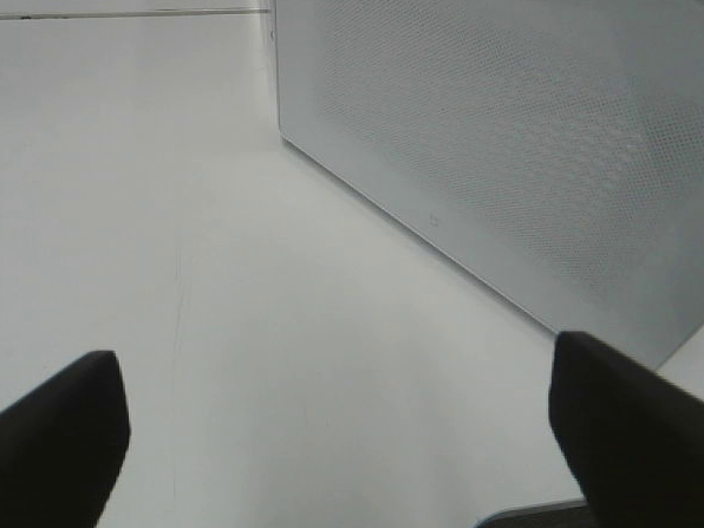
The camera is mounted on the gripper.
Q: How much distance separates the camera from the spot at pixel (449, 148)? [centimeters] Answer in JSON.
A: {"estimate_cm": 38.4}
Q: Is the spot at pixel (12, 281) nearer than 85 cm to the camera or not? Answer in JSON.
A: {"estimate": true}
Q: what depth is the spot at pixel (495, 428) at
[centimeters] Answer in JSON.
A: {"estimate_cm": 38.4}
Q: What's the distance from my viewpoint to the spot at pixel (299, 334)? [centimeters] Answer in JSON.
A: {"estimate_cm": 41.5}
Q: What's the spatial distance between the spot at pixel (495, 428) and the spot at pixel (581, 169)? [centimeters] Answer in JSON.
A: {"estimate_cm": 17.2}
